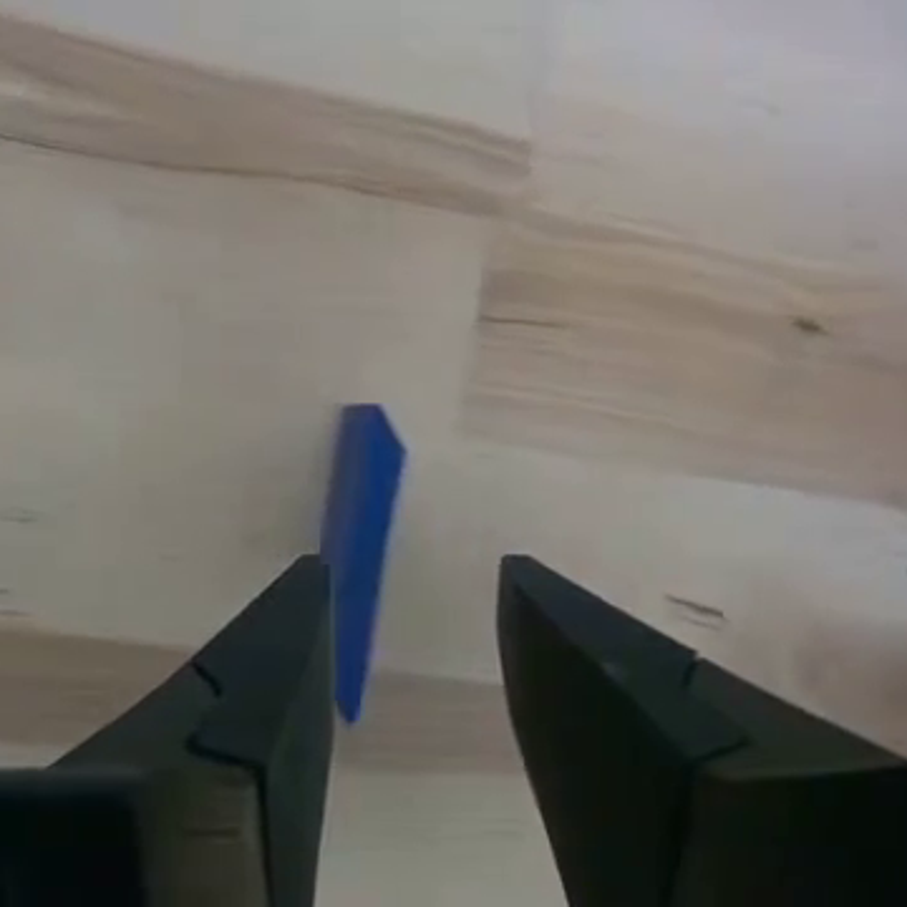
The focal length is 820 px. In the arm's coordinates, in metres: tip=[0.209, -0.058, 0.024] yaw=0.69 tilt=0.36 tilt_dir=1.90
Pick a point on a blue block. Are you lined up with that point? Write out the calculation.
Blue block: pixel (369, 464)
Going straight down, the gripper lands at: (388, 552)
Offset right in the picture ~ -0.005 m
Offset up in the picture ~ 0.016 m
Picture right, in the arm's axes = (cos(yaw), sin(yaw)) = (cos(0.69), sin(0.69)) = (0.771, 0.637)
Picture up, in the arm's axes = (-sin(yaw), cos(yaw)) = (-0.637, 0.771)
Move = offset right * picture right + offset up * picture up = -0.005 * (0.771, 0.637) + 0.016 * (-0.637, 0.771) = (-0.014, 0.009) m
Goal = tip + move = (0.209, -0.058) + (-0.014, 0.009) = (0.195, -0.049) m
Distance to move = sqrt((-0.014)**2 + 0.009**2) = 0.017 m
Lined up (within 0.02 m)? 0.017 < 0.02, so yes
